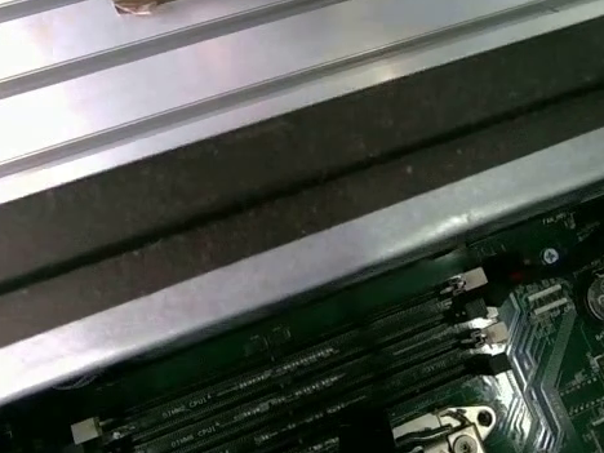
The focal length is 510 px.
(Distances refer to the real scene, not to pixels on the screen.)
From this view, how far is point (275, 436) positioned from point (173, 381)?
4.3 centimetres

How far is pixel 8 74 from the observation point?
0.813ft

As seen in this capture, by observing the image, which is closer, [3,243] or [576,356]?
[3,243]

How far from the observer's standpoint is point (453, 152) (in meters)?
0.055

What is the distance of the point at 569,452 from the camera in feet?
0.612

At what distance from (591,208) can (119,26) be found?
235 millimetres

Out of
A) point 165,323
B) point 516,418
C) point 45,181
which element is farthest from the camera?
point 45,181

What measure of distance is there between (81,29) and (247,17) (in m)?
0.080

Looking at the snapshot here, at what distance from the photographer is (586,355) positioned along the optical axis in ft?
0.641

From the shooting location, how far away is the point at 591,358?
19.5 centimetres

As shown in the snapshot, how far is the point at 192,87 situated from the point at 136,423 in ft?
0.491

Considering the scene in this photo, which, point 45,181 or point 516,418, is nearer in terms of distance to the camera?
point 516,418

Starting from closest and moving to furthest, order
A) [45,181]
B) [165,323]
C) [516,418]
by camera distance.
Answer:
[165,323]
[516,418]
[45,181]

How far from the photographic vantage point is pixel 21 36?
0.252 meters

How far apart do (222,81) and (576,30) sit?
8.18 inches

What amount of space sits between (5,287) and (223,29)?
0.229m

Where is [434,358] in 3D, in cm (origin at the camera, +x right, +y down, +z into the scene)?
(5.0, 5.0, 19.1)

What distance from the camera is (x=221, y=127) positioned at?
24.3 centimetres

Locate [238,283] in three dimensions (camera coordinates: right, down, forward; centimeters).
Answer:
(-0.6, 0.6, 5.1)

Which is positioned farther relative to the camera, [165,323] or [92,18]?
[92,18]

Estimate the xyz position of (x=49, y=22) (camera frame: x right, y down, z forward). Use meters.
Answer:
(-0.122, -0.099, 0.254)

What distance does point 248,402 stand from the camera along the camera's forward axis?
19.0 cm

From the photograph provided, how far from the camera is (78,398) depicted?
191 mm
